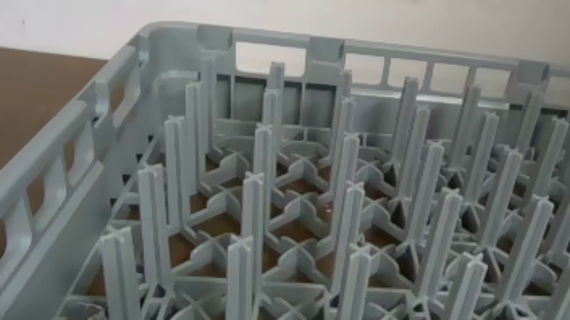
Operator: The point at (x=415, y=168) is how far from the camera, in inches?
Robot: 16.2 in
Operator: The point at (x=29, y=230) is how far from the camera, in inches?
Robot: 10.7 in
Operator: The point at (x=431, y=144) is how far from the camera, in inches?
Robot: 12.9 in
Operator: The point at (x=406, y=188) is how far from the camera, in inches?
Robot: 16.1 in
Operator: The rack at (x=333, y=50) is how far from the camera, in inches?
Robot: 18.3 in
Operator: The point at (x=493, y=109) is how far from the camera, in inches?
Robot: 18.0 in
